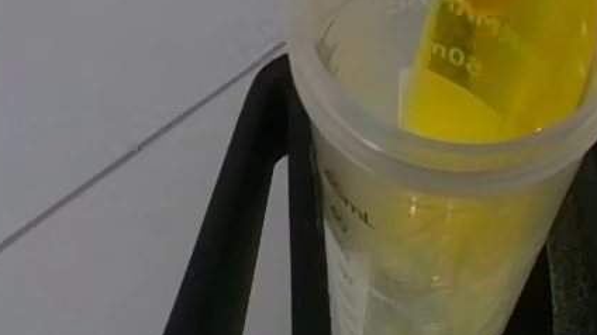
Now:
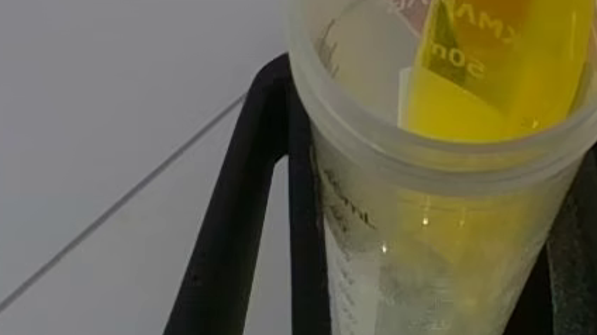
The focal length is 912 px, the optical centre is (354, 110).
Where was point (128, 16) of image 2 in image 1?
out of view
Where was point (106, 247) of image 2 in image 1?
[116, 196]
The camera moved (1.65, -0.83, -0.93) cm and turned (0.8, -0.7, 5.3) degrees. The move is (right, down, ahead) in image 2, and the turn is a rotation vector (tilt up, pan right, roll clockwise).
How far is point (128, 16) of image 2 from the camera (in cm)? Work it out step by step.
Same point in image 1: out of view, so can't triangulate
Estimated depth ~ 34.9 cm
